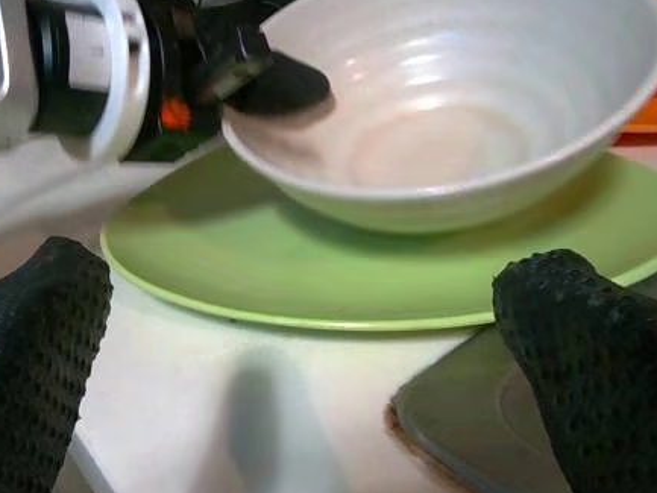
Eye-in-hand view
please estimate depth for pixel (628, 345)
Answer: Around 7.4 centimeters.
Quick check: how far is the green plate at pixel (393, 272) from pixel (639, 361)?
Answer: Around 15.9 centimeters.
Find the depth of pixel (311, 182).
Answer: Around 21.5 centimeters.
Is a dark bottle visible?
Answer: No.
